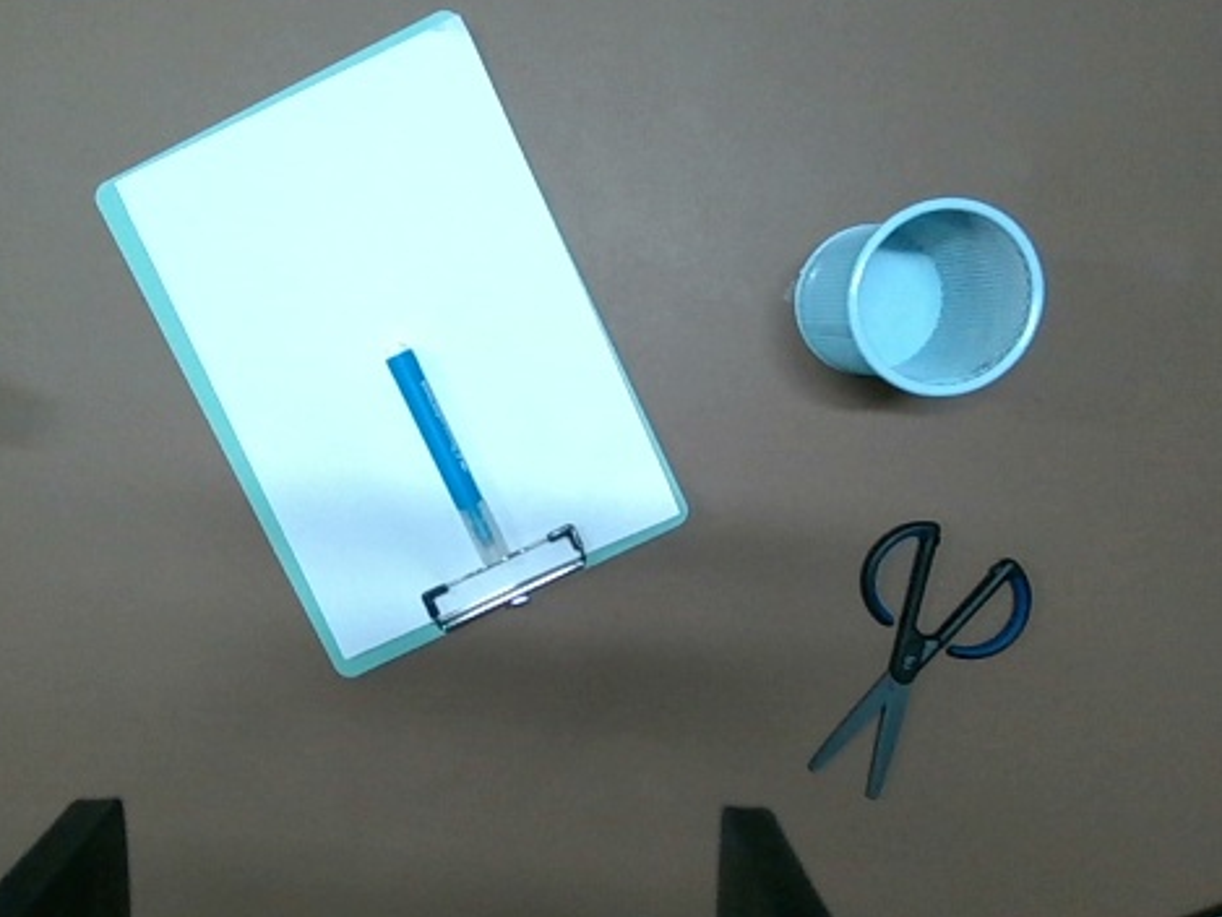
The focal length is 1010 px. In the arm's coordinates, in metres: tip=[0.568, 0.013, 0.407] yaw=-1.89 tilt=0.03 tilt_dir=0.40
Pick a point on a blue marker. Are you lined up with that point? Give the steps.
Blue marker: at (420, 397)
Where the gripper would land: (488, 506)
Offset right in the image ≈ -0.036 m
Offset up in the image ≈ 0.062 m
Image right, in the arm's axes = (cos(yaw), sin(yaw)) = (cos(-1.89), sin(-1.89)) = (-0.314, -0.949)
Image up, in the arm's axes = (-sin(yaw), cos(yaw)) = (0.949, -0.314)
Move = offset right · image right + offset up · image up = -0.036 · (-0.314, -0.949) + 0.062 · (0.949, -0.314) = (0.070, 0.015) m
Goal = tip + move = (0.568, 0.013) + (0.070, 0.015) = (0.638, 0.028) m
Length of the move = √(0.070² + 0.015²) = 0.072 m
Lined up (within 0.02 m)? 0.072 ≥ 0.02, so no
